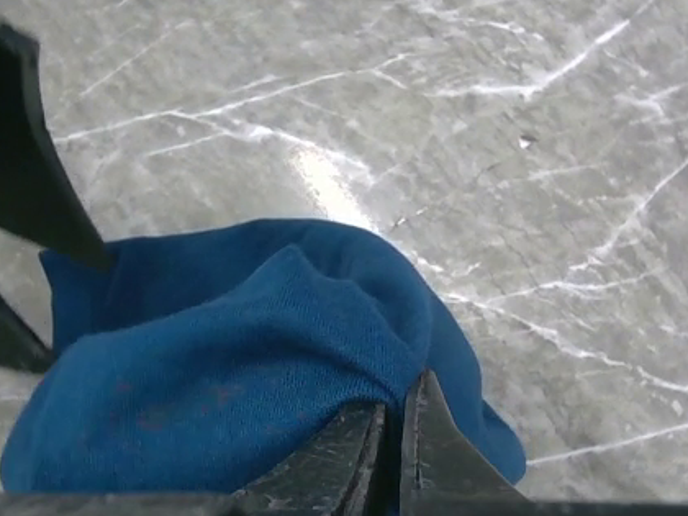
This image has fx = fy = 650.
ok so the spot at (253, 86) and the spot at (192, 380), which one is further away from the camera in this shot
The spot at (253, 86) sits farther back.
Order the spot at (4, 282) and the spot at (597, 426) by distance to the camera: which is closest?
the spot at (597, 426)
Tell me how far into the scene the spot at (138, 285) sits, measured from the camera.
Around 41.3 centimeters.
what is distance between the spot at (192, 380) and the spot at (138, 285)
roughly 28.9 centimeters
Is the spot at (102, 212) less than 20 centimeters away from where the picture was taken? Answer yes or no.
no
